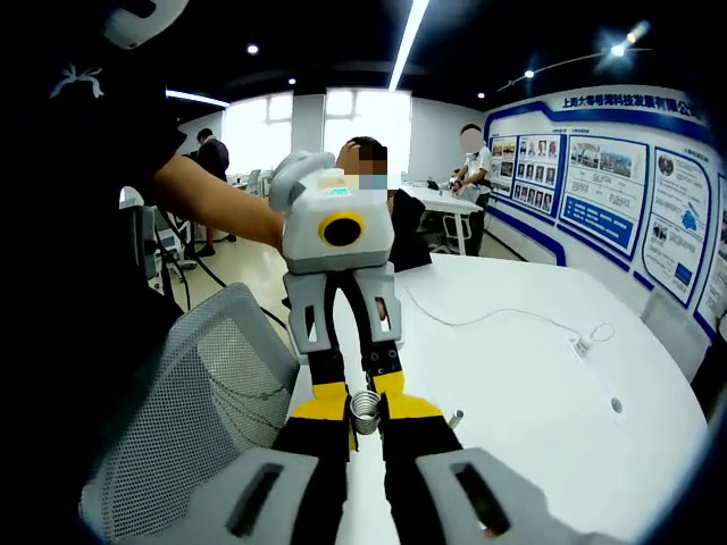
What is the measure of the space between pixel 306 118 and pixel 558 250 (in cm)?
479.9

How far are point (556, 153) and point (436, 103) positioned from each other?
267.5 cm

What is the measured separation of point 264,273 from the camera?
7.776 ft

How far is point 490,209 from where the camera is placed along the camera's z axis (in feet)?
12.900

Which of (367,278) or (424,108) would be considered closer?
(367,278)

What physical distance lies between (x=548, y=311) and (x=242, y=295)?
0.698m

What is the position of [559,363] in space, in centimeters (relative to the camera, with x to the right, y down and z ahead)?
(38.8, 16.8, 34.8)

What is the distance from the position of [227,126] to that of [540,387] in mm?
5970

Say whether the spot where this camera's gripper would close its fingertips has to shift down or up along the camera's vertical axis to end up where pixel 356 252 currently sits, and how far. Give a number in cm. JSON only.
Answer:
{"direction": "up", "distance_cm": 8.1}

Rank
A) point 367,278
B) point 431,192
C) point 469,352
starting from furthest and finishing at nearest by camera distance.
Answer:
point 431,192 → point 469,352 → point 367,278

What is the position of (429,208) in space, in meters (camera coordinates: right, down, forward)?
(0.577, -0.672, 2.102)

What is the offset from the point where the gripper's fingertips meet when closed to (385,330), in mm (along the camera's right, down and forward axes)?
(9, -27, 40)

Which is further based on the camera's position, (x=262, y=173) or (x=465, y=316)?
(x=262, y=173)

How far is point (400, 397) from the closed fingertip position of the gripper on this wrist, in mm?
28

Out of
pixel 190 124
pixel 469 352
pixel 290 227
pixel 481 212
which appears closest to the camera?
pixel 290 227

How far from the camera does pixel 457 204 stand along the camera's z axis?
205.7 centimetres

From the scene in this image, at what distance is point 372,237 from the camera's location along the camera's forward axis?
15.5 cm

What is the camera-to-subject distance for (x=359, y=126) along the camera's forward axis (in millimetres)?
3919

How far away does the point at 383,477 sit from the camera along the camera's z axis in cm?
20.8

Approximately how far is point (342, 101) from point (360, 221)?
16.367 ft

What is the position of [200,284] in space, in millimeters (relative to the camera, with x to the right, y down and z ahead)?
(-1741, 37, 2063)

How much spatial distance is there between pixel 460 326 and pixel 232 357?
0.420 meters

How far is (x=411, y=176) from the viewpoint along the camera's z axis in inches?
168.59

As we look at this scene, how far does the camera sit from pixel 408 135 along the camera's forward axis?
155.39 inches

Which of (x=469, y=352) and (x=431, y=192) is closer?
(x=469, y=352)

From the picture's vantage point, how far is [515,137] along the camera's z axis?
278.8 cm

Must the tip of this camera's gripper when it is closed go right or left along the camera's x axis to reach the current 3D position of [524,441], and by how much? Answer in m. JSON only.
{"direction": "right", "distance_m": 0.215}
